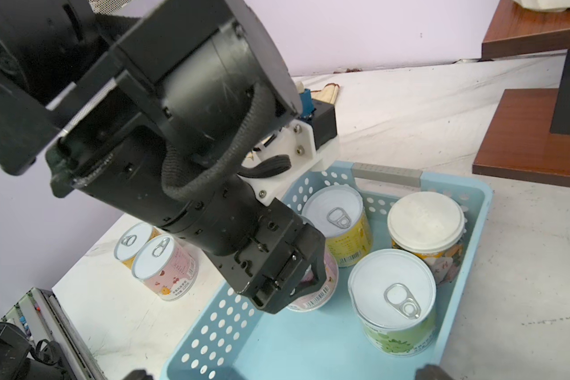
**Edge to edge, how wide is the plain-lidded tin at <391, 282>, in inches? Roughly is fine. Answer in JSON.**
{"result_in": 3}

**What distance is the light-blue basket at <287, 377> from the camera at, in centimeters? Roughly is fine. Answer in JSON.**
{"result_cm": 32}

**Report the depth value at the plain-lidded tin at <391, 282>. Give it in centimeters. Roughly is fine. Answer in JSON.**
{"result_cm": 27}

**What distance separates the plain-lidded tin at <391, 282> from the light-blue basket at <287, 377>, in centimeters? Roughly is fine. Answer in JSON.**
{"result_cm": 15}

